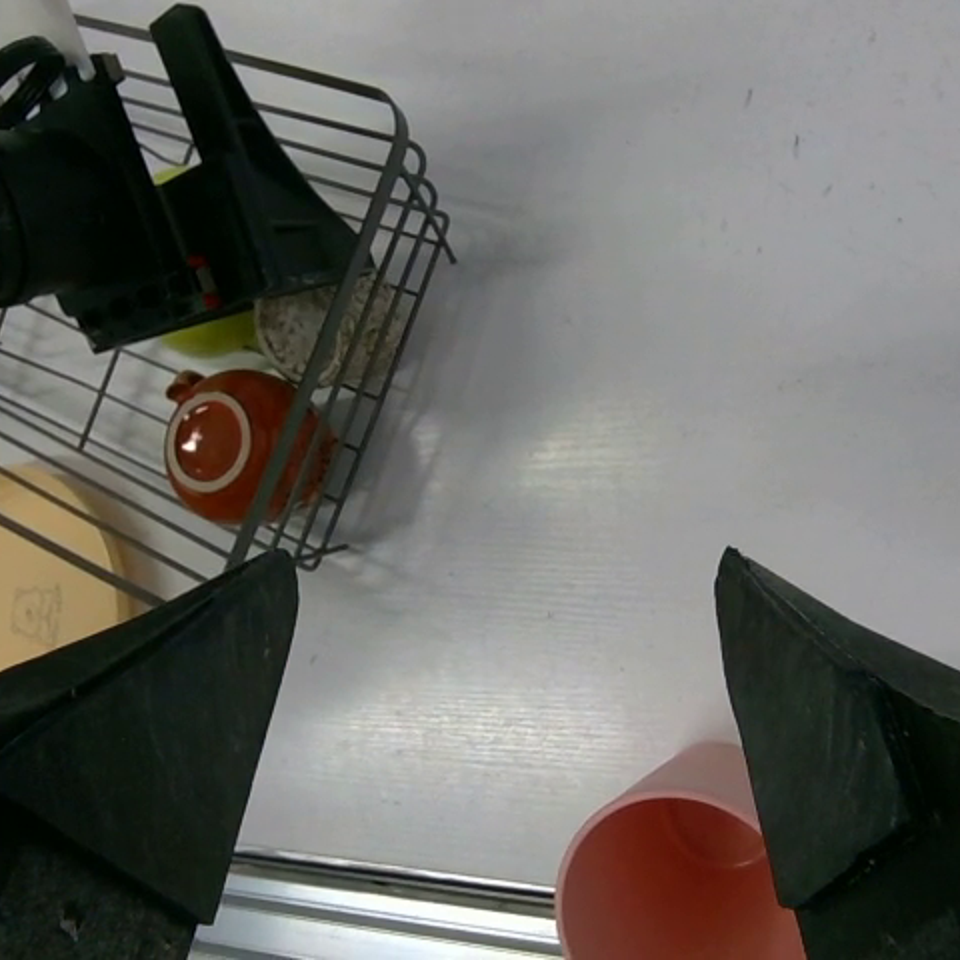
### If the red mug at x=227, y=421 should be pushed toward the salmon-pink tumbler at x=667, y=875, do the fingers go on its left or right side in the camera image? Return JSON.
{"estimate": "left"}

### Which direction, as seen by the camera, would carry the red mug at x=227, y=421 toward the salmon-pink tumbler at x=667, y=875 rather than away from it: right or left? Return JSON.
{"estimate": "right"}

